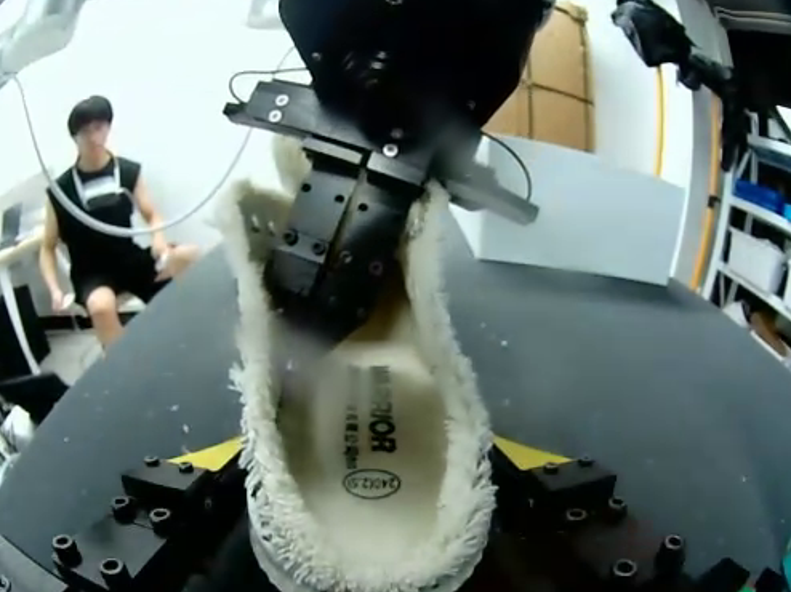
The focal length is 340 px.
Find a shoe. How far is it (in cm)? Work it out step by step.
Position in the image: (369, 487)
Opposite edges: (240, 392), (469, 364)
Span in pixels = √((469 - 240)² + (392 - 364)²) = 231 px
Real span ≈ 6.7 cm
Distance from the camera = focal length × real span / span in pixels = 340 × 6.7 / 231 = 9.9 cm
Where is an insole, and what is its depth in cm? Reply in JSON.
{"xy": [362, 424], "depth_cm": 11.6}
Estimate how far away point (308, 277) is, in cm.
12.8
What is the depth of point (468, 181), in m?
0.12
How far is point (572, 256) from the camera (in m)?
0.35
